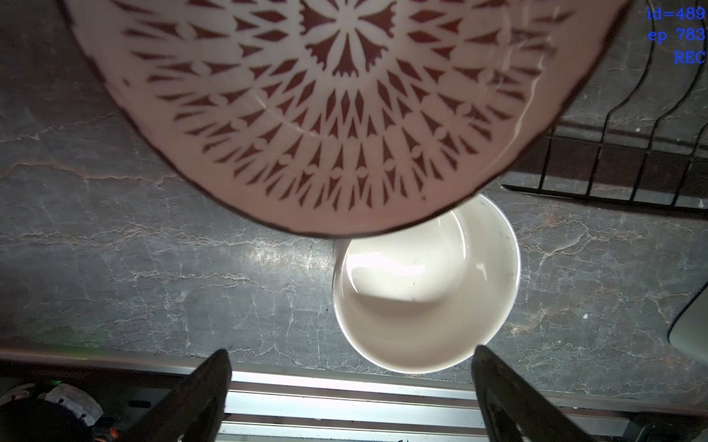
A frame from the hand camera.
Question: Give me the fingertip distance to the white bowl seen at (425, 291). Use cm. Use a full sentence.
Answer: The white bowl seen at (425, 291) is located 11.2 cm from the end effector's fingertips.

